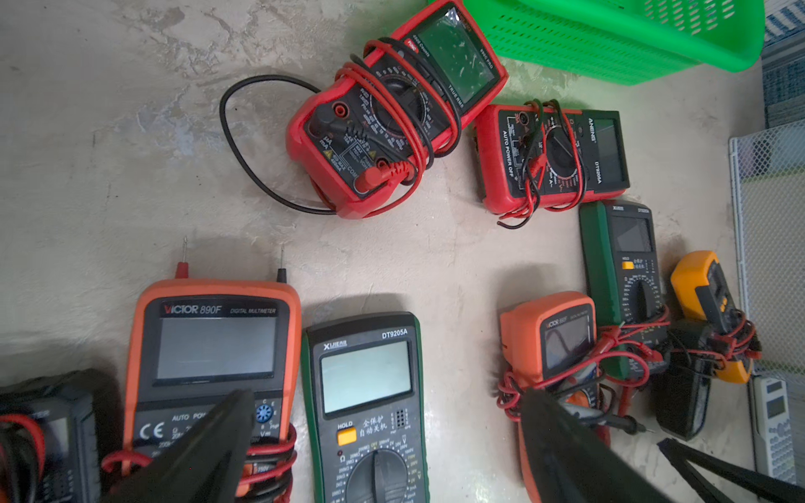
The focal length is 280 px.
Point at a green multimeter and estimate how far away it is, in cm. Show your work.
Pixel: (362, 353)
Edges: (306, 413), (423, 406)
Span in pixels = √((423 - 306)² + (413 - 406)²) = 117 px
True span ≈ 8.1 cm
Distance = focal length · true span / span in pixels = 280 · 8.1 / 117 = 19.4 cm
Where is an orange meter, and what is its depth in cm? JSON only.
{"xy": [216, 334], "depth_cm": 14.8}
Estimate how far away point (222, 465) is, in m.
0.080
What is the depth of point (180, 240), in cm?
17.9
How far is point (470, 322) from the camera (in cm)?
25.2
